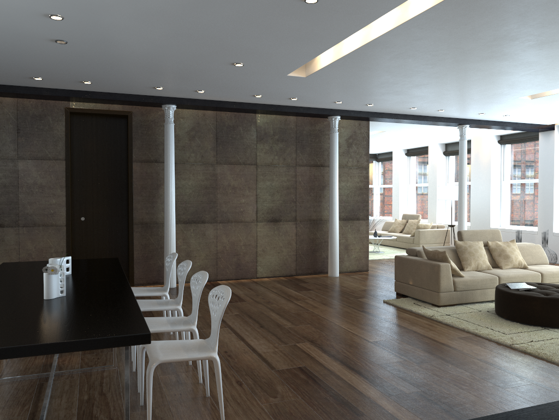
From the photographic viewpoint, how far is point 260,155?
336 inches

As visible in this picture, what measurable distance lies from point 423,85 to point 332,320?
350cm

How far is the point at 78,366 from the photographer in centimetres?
414

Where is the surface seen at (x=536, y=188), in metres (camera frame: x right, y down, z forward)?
(6.03, -0.49, 11.33)

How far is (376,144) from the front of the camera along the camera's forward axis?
46.8 ft

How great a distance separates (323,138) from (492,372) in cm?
572

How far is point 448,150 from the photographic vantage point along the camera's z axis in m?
14.1

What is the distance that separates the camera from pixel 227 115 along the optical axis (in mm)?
8304

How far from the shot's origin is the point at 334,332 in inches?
205

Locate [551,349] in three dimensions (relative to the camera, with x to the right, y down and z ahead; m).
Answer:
(2.56, 1.31, 4.56)

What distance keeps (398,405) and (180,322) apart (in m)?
1.77

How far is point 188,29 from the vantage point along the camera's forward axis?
448 cm

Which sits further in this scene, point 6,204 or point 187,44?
point 6,204

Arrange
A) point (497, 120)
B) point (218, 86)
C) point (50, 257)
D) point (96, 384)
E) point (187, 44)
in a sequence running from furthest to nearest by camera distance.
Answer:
point (497, 120) → point (50, 257) → point (218, 86) → point (187, 44) → point (96, 384)

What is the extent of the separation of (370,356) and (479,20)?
3136mm

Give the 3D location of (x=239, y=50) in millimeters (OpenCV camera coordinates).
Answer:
(-420, -1687, 5132)

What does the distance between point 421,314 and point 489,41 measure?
10.4 feet

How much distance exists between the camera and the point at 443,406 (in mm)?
3365

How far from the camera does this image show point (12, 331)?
260cm

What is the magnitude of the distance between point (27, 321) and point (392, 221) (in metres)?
13.2

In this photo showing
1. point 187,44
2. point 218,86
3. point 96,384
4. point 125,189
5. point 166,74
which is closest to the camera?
point 96,384

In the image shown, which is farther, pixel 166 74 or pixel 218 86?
pixel 218 86

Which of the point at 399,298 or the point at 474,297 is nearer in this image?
the point at 474,297
